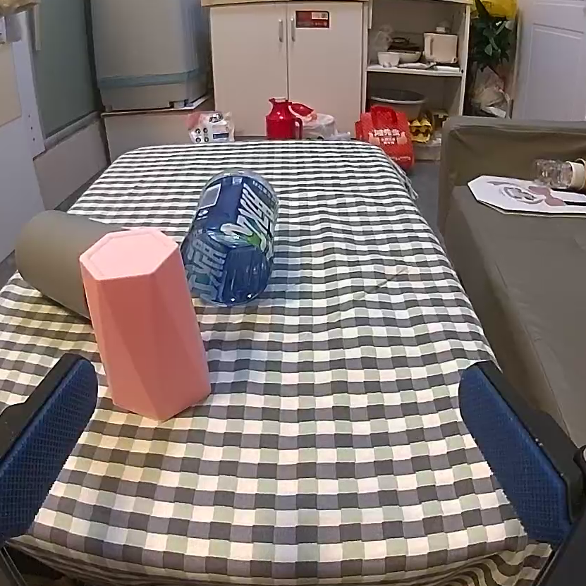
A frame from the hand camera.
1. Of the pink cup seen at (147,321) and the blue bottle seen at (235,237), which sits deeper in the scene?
The blue bottle.
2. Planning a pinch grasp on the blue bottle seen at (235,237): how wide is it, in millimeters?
About 61 millimeters.
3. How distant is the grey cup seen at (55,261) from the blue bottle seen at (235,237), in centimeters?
About 13.1 centimeters.
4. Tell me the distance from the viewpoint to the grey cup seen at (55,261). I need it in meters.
About 0.279 meters.
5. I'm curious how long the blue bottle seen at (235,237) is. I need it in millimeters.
About 108 millimeters.
